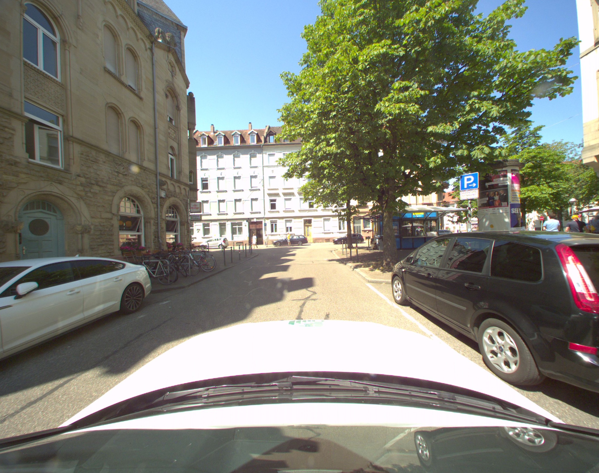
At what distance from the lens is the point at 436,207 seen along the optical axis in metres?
15.5

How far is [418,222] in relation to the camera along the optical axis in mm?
16204

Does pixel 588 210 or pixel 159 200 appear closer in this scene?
pixel 588 210

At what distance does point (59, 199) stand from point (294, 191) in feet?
94.3

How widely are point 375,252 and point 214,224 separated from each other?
2807cm

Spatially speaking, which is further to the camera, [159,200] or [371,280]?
[159,200]

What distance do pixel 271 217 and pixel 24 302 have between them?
107 feet

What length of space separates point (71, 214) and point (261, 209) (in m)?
27.1

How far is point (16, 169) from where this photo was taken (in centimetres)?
674

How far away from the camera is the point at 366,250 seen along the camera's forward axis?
54.3 ft

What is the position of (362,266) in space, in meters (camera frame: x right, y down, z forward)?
(2.52, 1.32, 9.63)

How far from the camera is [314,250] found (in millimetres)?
20703

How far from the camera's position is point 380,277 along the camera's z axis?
7442 mm

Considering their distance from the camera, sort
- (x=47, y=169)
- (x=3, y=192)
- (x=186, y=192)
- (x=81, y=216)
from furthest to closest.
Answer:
(x=186, y=192)
(x=81, y=216)
(x=47, y=169)
(x=3, y=192)

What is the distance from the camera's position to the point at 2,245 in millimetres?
6363

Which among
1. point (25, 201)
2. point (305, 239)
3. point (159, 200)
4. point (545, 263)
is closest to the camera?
point (545, 263)

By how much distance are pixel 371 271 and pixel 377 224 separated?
10.0 m

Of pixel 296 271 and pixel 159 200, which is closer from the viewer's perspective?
pixel 296 271

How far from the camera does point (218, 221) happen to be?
35431mm

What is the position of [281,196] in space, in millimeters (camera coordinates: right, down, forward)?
(-3572, -6070, 35346)

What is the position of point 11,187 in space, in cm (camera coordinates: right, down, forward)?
(-862, -140, 662)

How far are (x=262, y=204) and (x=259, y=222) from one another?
2.75 meters

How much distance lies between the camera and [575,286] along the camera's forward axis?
1905 millimetres
